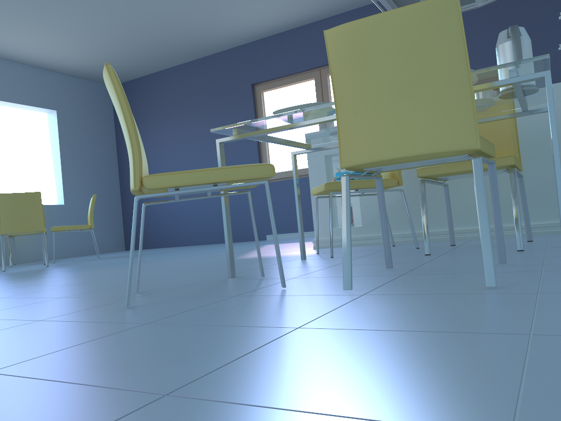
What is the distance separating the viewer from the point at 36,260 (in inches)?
238

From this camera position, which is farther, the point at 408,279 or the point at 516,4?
the point at 516,4

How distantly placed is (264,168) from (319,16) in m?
4.61

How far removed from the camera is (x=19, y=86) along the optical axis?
6083 millimetres

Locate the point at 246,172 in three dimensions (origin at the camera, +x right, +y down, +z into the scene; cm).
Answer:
(-10, -11, 144)

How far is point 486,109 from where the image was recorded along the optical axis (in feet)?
6.50

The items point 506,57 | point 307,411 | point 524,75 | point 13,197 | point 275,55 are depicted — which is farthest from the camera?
point 275,55

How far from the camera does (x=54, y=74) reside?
653cm

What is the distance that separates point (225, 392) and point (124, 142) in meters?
7.15

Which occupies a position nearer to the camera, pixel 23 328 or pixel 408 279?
pixel 23 328

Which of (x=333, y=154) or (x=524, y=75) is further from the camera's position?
(x=333, y=154)

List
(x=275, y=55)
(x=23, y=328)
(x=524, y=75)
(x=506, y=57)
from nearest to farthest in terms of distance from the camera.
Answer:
(x=23, y=328) < (x=524, y=75) < (x=506, y=57) < (x=275, y=55)

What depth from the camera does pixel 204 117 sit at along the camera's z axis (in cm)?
651

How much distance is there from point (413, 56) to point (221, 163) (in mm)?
939

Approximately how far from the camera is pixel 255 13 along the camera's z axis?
5.32 metres

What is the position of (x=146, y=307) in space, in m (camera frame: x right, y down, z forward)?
(-0.37, 0.27, 1.35)

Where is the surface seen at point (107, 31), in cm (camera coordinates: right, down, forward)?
(-192, -199, 541)

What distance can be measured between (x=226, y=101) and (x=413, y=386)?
605 cm

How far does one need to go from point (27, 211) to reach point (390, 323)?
4.40 meters

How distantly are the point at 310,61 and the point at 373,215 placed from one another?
10.4ft

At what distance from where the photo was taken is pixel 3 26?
505cm

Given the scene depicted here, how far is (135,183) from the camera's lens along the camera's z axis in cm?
138

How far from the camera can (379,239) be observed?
307 cm
